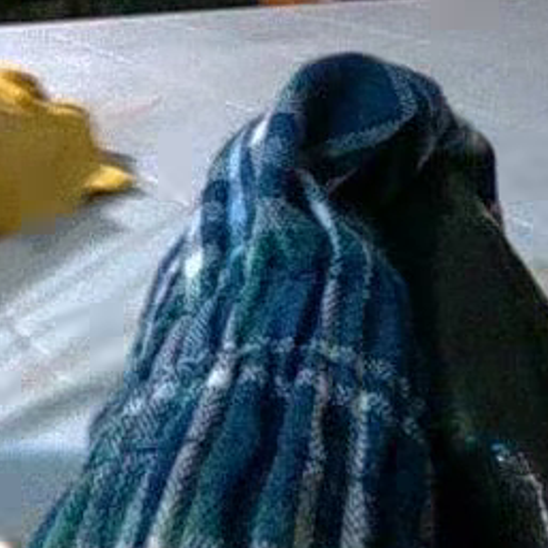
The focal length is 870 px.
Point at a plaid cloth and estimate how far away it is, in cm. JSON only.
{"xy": [248, 497], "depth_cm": 6.1}
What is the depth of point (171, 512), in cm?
6.0
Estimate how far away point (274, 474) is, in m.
0.06
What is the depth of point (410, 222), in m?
0.07
